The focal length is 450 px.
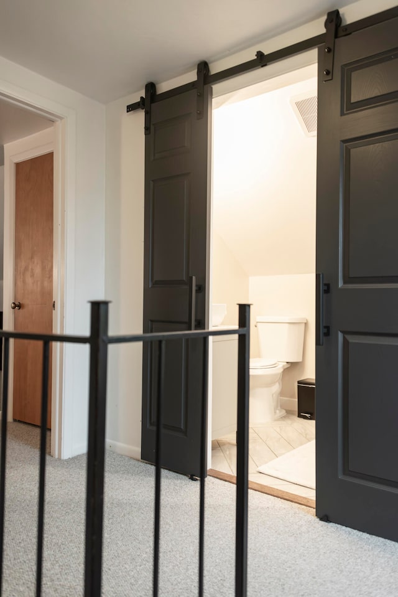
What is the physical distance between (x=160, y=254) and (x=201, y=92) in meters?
0.94

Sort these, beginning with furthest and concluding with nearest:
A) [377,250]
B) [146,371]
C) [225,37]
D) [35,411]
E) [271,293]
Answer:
[271,293]
[35,411]
[146,371]
[225,37]
[377,250]

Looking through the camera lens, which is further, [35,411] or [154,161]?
[35,411]

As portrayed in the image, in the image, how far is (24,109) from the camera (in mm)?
2785

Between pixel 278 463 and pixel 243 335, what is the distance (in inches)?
66.0

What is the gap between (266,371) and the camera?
3637 millimetres

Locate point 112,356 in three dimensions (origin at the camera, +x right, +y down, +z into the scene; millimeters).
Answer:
(-575, 386, 3029)

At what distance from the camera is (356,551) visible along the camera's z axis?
1776mm

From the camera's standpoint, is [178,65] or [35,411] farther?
[35,411]

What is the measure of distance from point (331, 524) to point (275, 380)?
1805 millimetres

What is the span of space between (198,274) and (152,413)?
2.86ft

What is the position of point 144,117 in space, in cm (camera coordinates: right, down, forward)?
(-34, -114, 287)

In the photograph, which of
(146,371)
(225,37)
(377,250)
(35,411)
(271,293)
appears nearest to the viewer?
(377,250)

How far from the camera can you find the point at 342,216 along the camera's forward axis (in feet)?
6.65

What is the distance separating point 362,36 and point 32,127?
8.02 feet

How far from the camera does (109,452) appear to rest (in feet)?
9.74

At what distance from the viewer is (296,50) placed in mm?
2186

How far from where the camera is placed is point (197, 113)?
2557 millimetres

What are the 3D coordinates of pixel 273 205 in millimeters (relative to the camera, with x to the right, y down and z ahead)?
(608, -751, 3682)

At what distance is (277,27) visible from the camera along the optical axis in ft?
7.31

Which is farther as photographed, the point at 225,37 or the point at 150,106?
the point at 150,106

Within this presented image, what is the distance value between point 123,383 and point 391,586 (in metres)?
1.88

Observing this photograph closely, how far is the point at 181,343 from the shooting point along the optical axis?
258 centimetres
